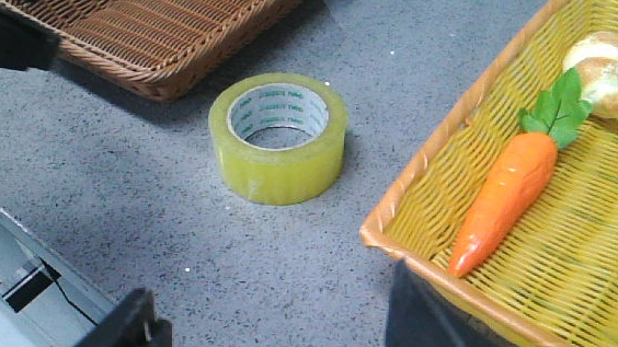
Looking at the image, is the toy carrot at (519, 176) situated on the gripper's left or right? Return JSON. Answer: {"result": "right"}
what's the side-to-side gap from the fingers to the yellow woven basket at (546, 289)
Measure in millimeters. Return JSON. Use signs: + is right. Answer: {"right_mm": 184}
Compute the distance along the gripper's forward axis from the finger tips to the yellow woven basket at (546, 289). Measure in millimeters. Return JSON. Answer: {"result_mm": 217}
